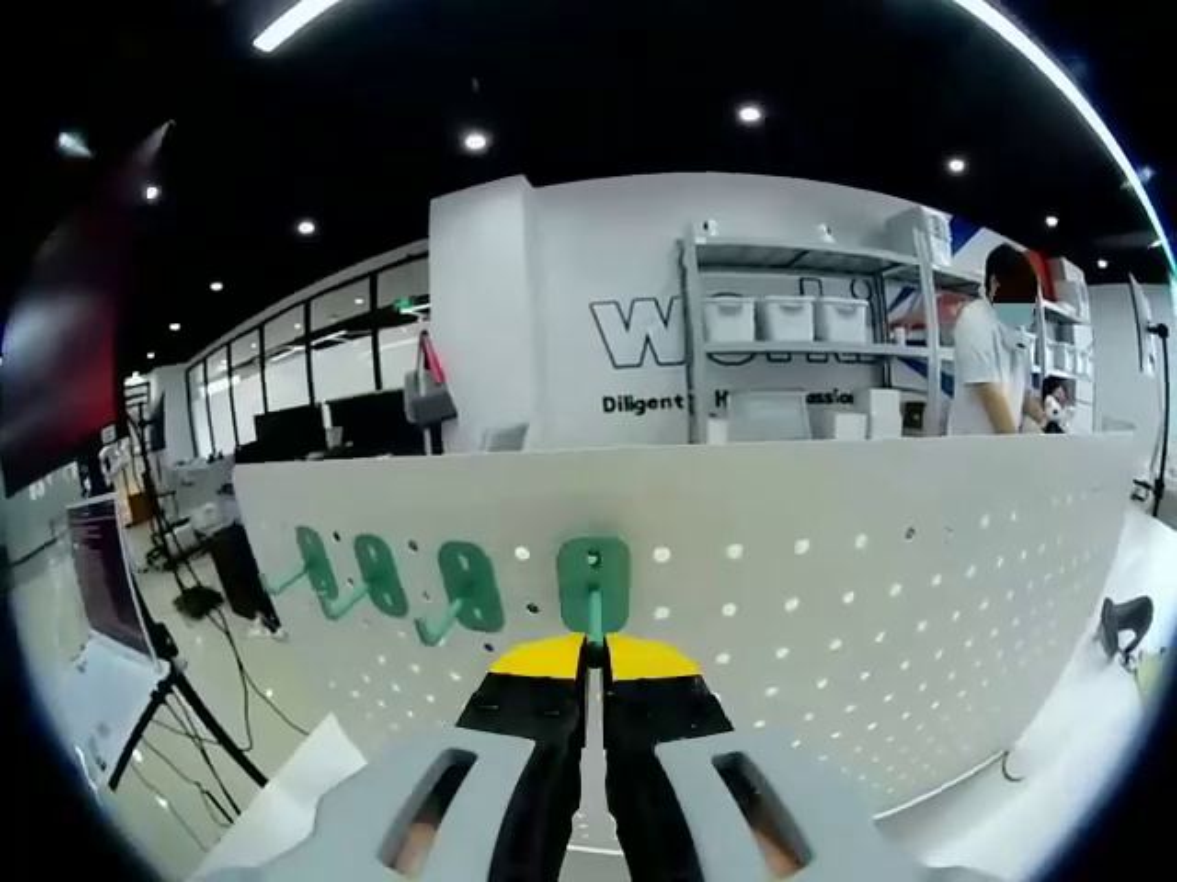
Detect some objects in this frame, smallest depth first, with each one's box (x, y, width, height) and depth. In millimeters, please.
- white storage bin: [815, 298, 57, 46]; 1667 mm
- white storage bin: [760, 296, 55, 46]; 1746 mm
- white storage bin: [703, 294, 53, 48]; 1823 mm
- metal shelving unit: [679, 232, 303, 211]; 1896 mm
- white storage bin: [728, 391, 83, 52]; 1923 mm
- monitor: [254, 404, 73, 57]; 2114 mm
- monitor: [329, 390, 98, 66]; 3017 mm

